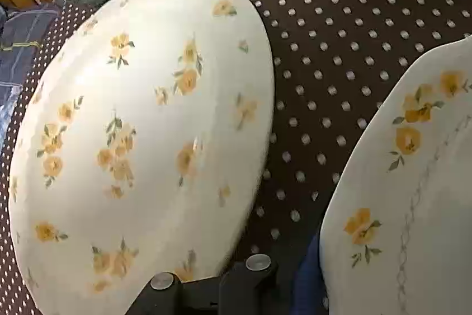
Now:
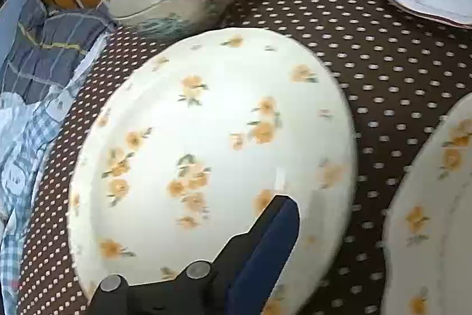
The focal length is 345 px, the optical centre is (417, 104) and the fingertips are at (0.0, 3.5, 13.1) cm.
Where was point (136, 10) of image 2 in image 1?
out of view
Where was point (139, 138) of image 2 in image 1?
[71, 110]
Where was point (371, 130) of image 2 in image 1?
[303, 67]
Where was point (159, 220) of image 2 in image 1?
[89, 195]
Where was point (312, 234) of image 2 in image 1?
[226, 190]
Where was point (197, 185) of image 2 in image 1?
[123, 151]
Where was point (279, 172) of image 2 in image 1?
[202, 124]
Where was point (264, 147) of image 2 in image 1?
[187, 98]
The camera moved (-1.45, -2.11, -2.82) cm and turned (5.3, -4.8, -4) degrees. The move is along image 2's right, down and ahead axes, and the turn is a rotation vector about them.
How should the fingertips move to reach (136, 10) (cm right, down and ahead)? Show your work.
Same point in image 1: out of view, so can't triangulate
Depth by eye ≈ 20.6 cm
Right of the camera ≈ -23.2 cm
Down from the camera ≈ -7.8 cm
From the fingertips = (right, down, depth) − fingertips = (-23.2, -7.8, 20.6) − (0.0, 3.5, 13.1) = (-23.2, -11.3, 7.5) cm
Would closing now pinch that exact spot? no
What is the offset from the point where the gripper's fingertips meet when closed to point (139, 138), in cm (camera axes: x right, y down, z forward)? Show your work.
Same point in image 1: (71, 110)
Lens distortion: too large to triangulate
Depth by eye ≈ 17.6 cm
Right of the camera ≈ -18.8 cm
Down from the camera ≈ 2.3 cm
From the fingertips = (right, down, depth) − fingertips = (-18.8, 2.3, 17.6) − (0.0, 3.5, 13.1) = (-18.8, -1.2, 4.5) cm
Would closing now pinch that exact spot? no
